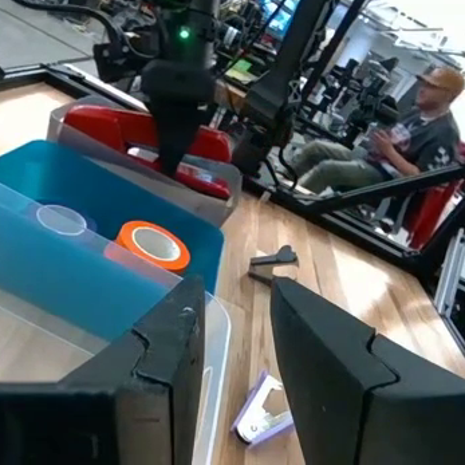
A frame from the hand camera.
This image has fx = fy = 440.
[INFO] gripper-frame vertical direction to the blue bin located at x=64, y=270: down
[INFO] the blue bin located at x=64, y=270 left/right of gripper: left
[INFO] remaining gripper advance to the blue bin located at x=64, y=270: 164 millimetres
